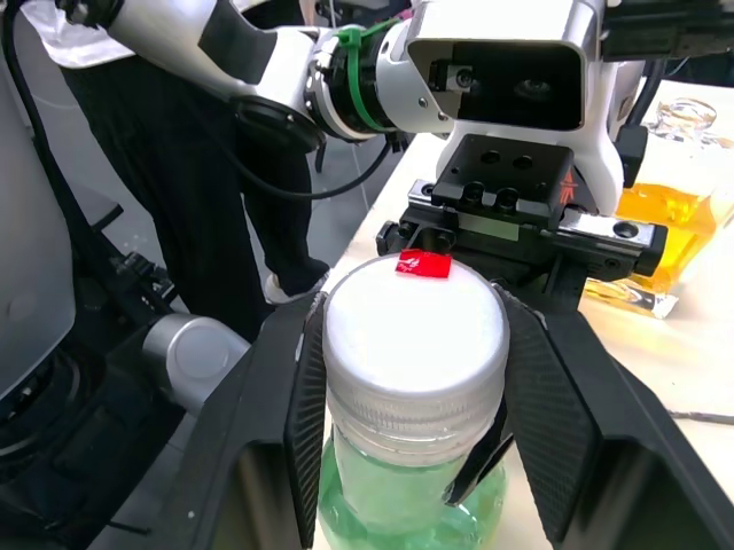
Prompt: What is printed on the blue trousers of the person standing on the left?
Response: The person's trousers are black, not blue, and no print can be seen on them.

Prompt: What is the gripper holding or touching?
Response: It has a clear bottle with a white cap and green liquid between its jaws.

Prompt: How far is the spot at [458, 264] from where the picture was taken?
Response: about 4.0 inches

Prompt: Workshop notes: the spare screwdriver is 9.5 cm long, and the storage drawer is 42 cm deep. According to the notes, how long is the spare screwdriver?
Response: 9.5 cm

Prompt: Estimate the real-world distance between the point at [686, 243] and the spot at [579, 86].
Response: about 8.7 inches

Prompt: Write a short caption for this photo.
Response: A robot's wrist camera looks down at its gripper at a table, with another robot arm and a standing person nearby.

